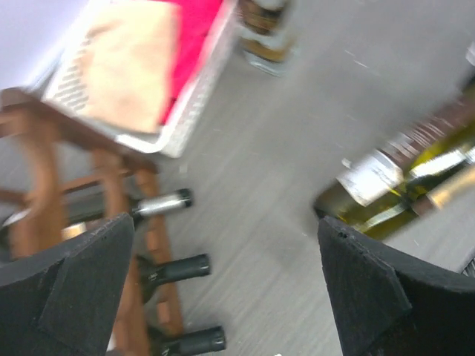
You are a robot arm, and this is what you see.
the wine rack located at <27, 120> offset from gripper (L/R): left by 16.8cm
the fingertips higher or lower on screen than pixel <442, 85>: lower
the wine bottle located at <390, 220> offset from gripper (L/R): right by 14.8cm
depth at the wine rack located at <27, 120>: 26.9cm
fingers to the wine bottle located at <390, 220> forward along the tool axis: 7.5cm
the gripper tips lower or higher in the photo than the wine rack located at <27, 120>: lower
